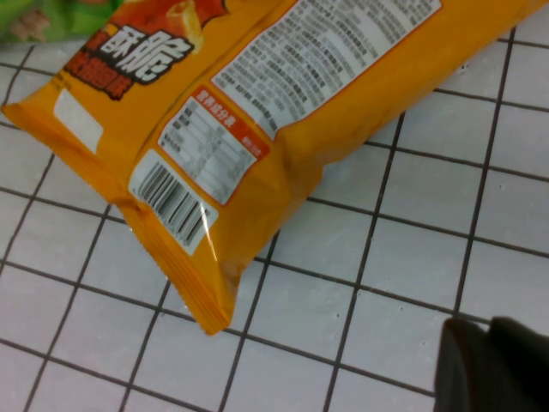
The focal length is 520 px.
Comparing pixel <153, 324> and pixel <273, 18>, the smaller distance from the camera belongs to pixel <273, 18>.
Going straight from pixel <293, 194> to pixel <153, 324> covers 101mm.
The depth of pixel <129, 90> is 230mm.
Between pixel <52, 378> and pixel <461, 87>, the distance is 263mm.
Pixel <293, 194> lies at roughly 236mm from the camera.
Relative to the camera, pixel <52, 378> sits at a depth of 264mm.
